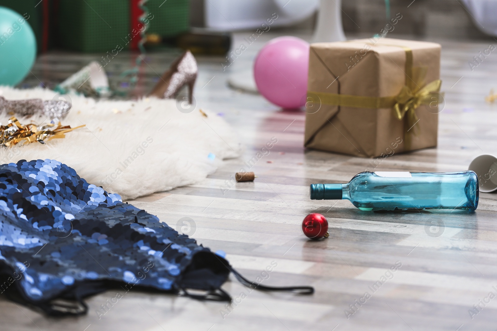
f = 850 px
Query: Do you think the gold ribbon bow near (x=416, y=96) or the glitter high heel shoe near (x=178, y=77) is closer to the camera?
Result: The gold ribbon bow.
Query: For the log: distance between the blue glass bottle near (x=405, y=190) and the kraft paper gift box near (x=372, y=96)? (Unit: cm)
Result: 38 cm.
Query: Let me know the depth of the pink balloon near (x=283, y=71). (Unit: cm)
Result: 253 cm.
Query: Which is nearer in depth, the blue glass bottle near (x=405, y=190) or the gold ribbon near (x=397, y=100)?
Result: The blue glass bottle.
